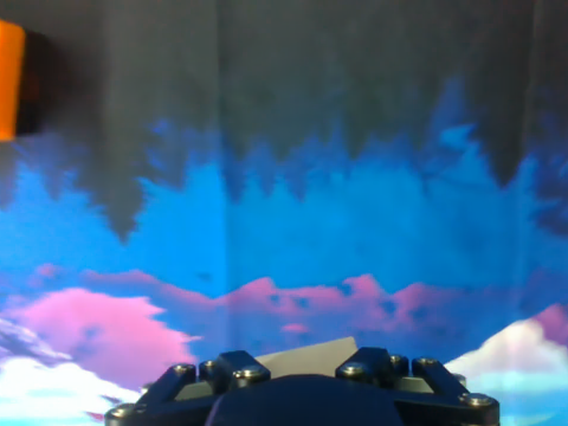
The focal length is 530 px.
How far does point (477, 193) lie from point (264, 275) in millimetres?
168

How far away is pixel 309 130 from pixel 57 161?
0.183 m

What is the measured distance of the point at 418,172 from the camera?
381 millimetres

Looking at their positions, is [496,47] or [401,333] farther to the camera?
[401,333]

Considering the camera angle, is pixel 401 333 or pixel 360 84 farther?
pixel 401 333

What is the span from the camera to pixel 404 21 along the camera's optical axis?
362 mm

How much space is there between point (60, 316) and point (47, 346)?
27 mm

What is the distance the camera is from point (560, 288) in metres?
0.391

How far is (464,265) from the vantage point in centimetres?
39.2

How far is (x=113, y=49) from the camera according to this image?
378mm

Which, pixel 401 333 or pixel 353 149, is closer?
pixel 353 149

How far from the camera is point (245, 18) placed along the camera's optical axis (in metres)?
0.369

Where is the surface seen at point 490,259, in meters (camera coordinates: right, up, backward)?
(0.153, -0.035, -0.390)

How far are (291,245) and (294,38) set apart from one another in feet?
0.485

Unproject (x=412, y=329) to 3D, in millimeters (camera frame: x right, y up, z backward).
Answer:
(98, -89, -405)

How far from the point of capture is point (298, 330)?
410 mm

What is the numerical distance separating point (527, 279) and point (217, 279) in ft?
0.761

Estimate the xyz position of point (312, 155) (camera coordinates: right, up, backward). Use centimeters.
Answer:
(2.1, 4.1, -38.4)

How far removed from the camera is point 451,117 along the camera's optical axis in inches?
14.66

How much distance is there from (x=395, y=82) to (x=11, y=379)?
369 millimetres

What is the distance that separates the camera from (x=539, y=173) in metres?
0.376
